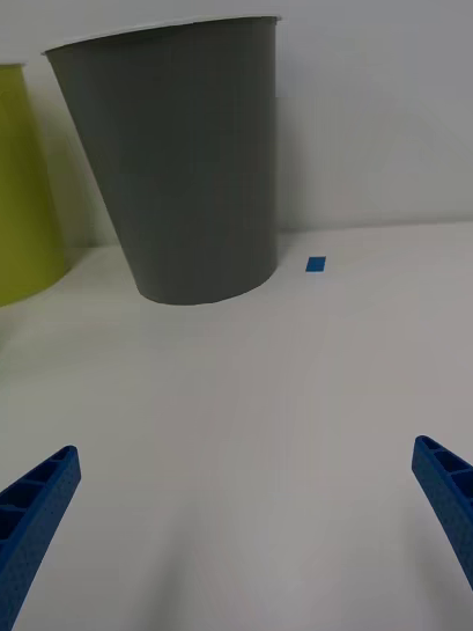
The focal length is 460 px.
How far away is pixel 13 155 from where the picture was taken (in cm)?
46.5

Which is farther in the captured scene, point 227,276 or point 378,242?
point 378,242

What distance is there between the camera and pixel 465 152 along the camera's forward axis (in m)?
0.504

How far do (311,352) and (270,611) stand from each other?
19.1 cm

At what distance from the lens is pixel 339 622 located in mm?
181

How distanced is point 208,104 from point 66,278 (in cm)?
29.9

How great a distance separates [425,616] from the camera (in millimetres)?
178

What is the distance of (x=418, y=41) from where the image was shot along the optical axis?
1.507ft

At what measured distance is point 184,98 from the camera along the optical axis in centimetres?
34.4

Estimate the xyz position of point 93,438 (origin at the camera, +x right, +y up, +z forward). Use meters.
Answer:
(-0.094, -0.081, 0.299)

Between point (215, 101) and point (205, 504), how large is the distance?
289 mm

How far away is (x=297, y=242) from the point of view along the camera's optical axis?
1.813 feet

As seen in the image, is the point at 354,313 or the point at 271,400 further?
the point at 354,313

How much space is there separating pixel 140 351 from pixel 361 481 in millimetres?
215

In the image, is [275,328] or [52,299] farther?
[52,299]

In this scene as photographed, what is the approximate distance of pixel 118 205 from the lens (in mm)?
414

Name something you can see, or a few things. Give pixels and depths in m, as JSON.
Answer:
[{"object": "light green bin", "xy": [7, 189], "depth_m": 0.467}, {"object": "gray bin", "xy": [185, 171], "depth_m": 0.375}]

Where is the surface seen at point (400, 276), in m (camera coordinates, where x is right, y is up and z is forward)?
(0.160, 0.038, 0.437)
